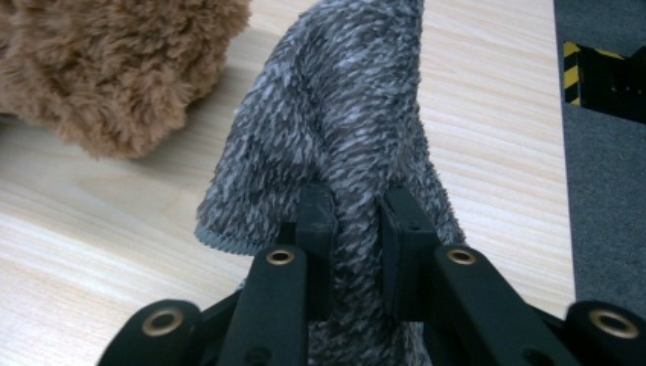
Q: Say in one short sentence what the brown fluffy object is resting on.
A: The brown fluffy object is on a light wooden tabletop.
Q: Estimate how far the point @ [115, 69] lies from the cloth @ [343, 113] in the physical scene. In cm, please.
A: 11.8 centimeters
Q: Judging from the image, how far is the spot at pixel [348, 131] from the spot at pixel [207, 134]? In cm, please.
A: 15.8 centimeters
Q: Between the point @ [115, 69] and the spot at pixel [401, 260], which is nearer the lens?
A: the spot at pixel [401, 260]
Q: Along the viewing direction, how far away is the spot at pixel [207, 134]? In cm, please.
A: 22.7 centimeters
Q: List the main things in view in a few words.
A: grey cloth, brown fluffy object, black gripper, wooden tabletop, black-and-yellow striped item, grey floor
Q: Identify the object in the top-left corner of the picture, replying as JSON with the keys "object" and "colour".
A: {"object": "fluffy plush item", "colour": "brown"}
